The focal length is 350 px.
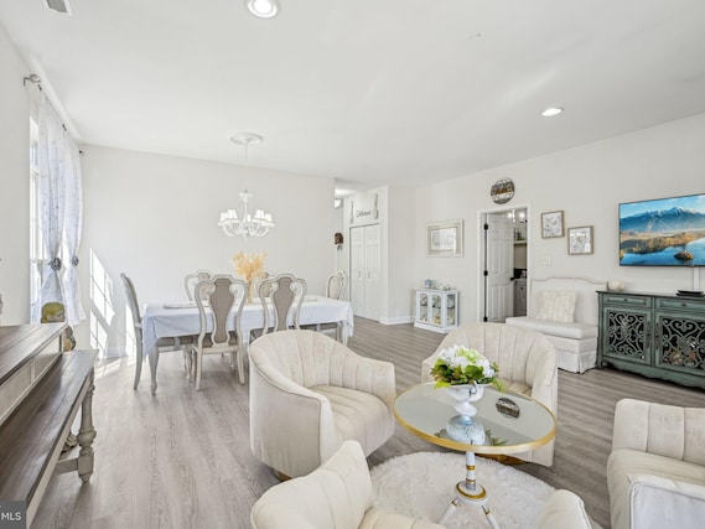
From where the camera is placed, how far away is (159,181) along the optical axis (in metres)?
4.82

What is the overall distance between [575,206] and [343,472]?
4.94m

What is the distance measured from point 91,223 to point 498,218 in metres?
6.22

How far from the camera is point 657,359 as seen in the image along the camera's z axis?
3.81 m

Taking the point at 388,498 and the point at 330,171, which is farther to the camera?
the point at 330,171

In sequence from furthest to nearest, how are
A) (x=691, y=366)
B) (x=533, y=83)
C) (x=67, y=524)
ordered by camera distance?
(x=691, y=366) → (x=533, y=83) → (x=67, y=524)

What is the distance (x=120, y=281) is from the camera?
4.62 meters

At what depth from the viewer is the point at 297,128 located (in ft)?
13.0

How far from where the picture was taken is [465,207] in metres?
6.30

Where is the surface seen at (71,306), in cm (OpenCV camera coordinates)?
(-294, 44, 351)

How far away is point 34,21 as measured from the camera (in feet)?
7.08

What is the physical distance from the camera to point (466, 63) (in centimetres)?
273

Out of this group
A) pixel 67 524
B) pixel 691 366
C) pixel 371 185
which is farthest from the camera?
pixel 371 185

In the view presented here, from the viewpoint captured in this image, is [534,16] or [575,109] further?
[575,109]

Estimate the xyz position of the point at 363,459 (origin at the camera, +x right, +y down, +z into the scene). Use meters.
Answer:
(0.04, 0.67, 1.21)

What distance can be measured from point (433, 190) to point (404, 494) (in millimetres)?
5937

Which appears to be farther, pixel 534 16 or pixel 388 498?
pixel 534 16

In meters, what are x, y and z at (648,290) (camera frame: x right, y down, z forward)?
(3.36, 0.29, 4.14)

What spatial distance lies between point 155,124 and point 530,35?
11.9ft

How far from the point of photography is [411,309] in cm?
734

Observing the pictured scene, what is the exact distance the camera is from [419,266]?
727 centimetres

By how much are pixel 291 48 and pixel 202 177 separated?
3.21m

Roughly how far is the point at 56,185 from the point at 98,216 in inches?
65.8
